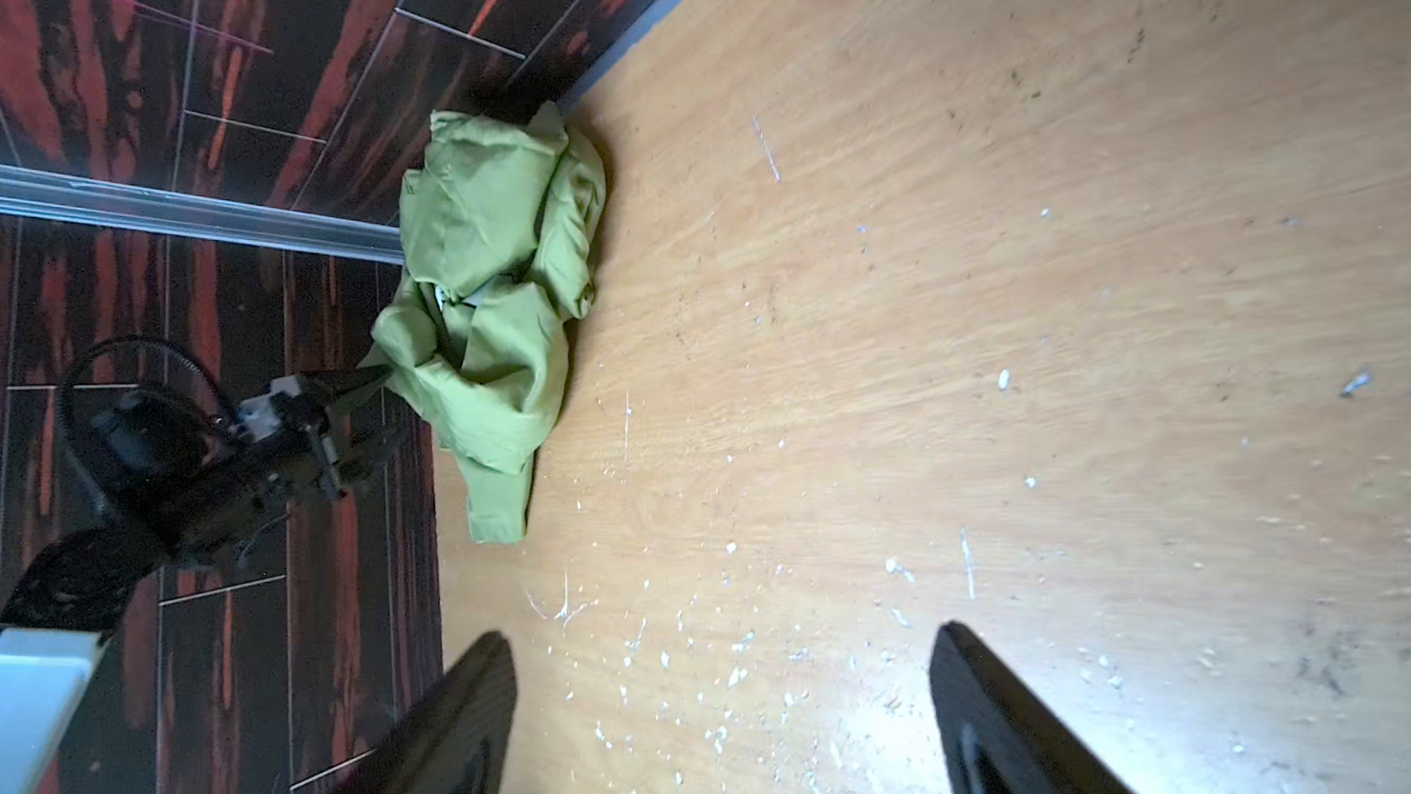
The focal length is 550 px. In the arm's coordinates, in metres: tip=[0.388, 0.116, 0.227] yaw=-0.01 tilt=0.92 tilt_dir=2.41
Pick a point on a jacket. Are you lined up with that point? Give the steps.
Jacket: at (494, 302)
Spot straight below the gripper: (1046, 494)
Gap right in the picture ≈ -0.377 m
Gap up in the picture ≈ 0.115 m
Picture right, in the arm's axes = (cos(yaw), sin(yaw)) = (cos(-0.01), sin(-0.01)) = (1.000, -0.010)
Picture up, in the arm's axes = (-sin(yaw), cos(yaw)) = (0.010, 1.000)
Move = gap right × picture right + gap up × picture up = -0.377 × (1.000, -0.010) + 0.115 × (0.010, 1.000) = (-0.376, 0.119) m
New position = tip + move = (0.388, 0.116) + (-0.376, 0.119) = (0.012, 0.235) m
Distance to move = √((-0.376)² + 0.119²) = 0.394 m
Lined up (within 0.02 m)? 0.394 ≥ 0.02, so no
